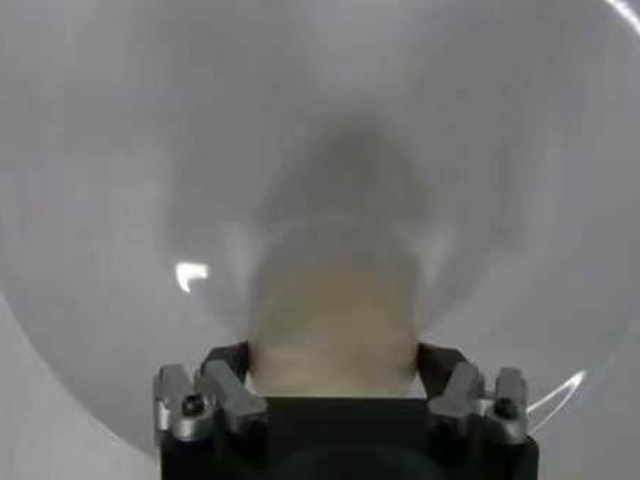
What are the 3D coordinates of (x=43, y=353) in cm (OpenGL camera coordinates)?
(-13.4, -5.5, -22.5)

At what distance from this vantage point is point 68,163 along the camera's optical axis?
0.697 ft

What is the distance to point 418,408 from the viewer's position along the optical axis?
0.526ft

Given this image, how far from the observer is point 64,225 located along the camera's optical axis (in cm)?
21.7

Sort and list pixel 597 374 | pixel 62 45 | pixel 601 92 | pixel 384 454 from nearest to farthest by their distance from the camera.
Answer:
pixel 384 454
pixel 62 45
pixel 601 92
pixel 597 374

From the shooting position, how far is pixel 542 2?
22.0 centimetres

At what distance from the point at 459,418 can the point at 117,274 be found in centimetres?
16.6

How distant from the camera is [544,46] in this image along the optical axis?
0.739 ft

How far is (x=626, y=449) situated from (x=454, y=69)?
0.772ft

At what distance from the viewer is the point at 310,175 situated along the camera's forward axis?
0.751 feet

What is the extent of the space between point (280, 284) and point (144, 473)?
123 mm

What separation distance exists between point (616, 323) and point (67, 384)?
11.15 inches

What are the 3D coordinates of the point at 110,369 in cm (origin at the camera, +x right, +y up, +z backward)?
(-10.3, -6.4, -22.9)

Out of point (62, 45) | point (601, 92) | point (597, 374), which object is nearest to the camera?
point (62, 45)

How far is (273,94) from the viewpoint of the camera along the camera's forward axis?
22.1 centimetres

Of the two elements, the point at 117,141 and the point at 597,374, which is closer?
the point at 117,141

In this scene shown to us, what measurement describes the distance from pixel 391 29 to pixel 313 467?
189mm

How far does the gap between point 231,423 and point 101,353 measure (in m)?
0.12

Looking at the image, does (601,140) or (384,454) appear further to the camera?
(601,140)

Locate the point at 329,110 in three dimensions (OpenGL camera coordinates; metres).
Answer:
(0.004, 0.062, -0.225)

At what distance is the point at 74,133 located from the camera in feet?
0.69

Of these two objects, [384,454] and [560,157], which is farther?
[560,157]

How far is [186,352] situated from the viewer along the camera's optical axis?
0.23 metres
